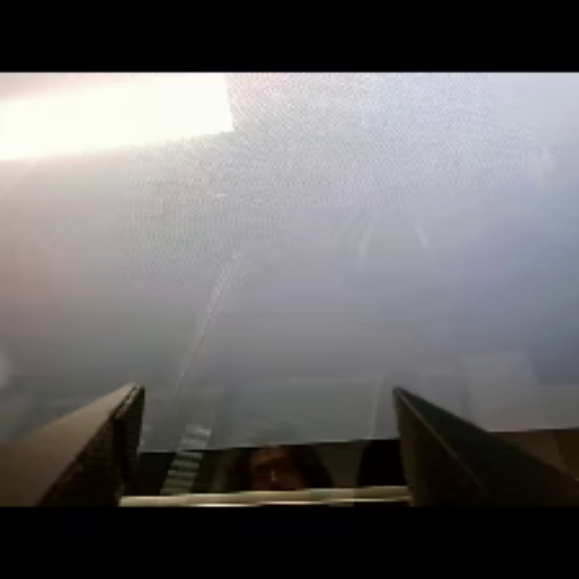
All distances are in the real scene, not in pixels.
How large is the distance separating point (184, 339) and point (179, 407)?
5.5 centimetres

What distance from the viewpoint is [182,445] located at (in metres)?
0.399

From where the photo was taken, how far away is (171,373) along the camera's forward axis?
36.2cm

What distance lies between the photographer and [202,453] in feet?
1.313

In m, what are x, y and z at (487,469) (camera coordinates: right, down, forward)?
(0.046, 0.029, 0.115)

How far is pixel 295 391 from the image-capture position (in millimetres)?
359

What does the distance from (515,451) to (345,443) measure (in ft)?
0.855

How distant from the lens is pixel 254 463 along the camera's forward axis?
15.68 inches

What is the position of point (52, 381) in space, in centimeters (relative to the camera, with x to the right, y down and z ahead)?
(-12.7, 3.8, 37.8)

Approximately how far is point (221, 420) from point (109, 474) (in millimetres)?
239

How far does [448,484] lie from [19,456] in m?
0.090

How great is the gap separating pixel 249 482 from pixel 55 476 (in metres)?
0.306

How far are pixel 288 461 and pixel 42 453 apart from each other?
292 mm

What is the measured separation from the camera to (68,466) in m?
0.119

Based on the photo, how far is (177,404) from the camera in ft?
1.238

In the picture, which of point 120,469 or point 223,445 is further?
point 223,445

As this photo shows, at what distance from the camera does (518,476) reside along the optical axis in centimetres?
11.0

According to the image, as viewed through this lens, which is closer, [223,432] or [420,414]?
[420,414]

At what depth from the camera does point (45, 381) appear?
0.379 m

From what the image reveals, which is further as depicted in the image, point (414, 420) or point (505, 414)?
point (505, 414)

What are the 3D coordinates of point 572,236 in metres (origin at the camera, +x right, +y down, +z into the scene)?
(0.153, -0.041, 0.283)
